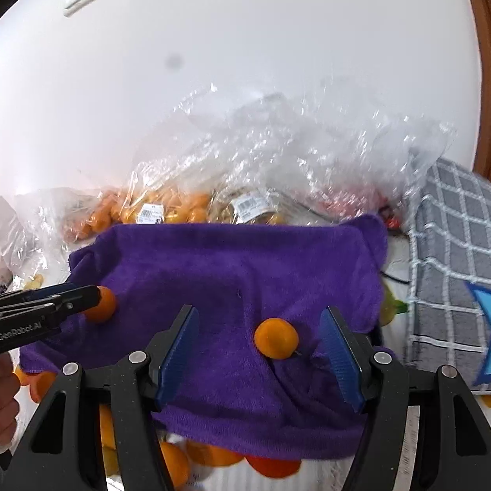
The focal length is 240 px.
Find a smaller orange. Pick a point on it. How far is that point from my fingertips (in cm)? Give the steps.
Where the fingertips would meet: at (261, 314), depth ≈ 12.9 cm
Smaller orange: at (277, 338), depth ≈ 16.7 cm
Ahead = object depth − fingertip depth = 16.7 − 12.9 = 3.8 cm
Right of the fingertips ≈ 1.2 cm
Down from the fingertips ≈ 2.9 cm
Straight-line distance = √(ahead² + right² + down²) = √(3.8² + 1.2² + 2.9²) = 4.9 cm
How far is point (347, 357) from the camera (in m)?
0.075
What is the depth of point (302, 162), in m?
0.309
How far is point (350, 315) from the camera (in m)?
0.187
